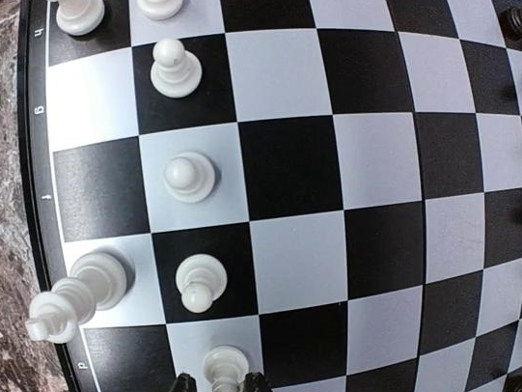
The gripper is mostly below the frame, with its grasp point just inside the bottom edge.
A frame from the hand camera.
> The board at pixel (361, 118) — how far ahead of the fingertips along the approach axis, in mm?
Roughly 43mm.
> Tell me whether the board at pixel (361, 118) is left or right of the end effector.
Right.
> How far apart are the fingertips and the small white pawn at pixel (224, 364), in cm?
Roughly 1.0cm.
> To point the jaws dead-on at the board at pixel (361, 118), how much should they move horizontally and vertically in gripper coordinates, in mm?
Right: 47mm, up: 75mm.
